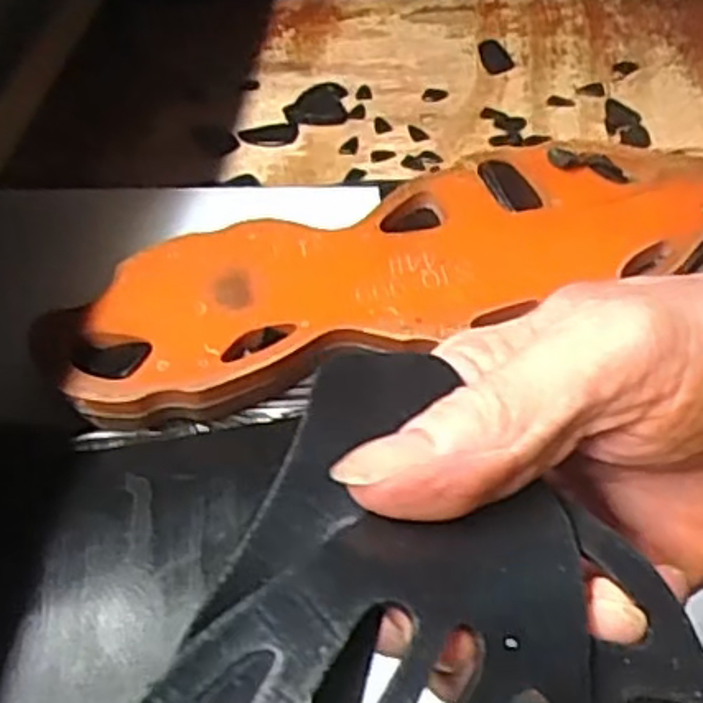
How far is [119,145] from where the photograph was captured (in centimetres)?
59.7

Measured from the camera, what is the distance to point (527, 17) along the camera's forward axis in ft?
2.172

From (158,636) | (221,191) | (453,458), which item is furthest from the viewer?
(221,191)

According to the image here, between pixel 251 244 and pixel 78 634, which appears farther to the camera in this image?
pixel 251 244

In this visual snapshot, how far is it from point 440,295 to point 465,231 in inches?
1.58

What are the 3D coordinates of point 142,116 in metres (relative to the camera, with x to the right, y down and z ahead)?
(-0.132, -0.150, 0.619)

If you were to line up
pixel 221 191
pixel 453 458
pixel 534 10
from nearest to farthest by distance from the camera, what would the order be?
1. pixel 453 458
2. pixel 221 191
3. pixel 534 10

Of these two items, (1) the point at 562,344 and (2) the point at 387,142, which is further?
(2) the point at 387,142

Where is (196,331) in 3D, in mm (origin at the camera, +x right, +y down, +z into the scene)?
(-66, -9, 415)

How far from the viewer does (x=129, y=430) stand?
40.7 centimetres

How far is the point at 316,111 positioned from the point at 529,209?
8.66 inches

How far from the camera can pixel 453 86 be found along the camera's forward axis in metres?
0.618

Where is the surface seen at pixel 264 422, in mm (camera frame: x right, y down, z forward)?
(-37, 30, 409)

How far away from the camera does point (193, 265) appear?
1.444 feet

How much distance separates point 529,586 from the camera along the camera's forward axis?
6.72 inches

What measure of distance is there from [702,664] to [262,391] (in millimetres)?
259

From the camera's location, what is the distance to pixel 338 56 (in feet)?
2.151

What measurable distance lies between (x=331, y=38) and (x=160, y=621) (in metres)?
0.457

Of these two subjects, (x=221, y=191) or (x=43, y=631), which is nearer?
(x=43, y=631)

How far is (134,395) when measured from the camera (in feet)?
1.304

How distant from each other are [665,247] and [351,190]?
0.594 feet

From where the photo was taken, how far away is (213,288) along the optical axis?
431 millimetres

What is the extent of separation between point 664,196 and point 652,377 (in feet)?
0.888
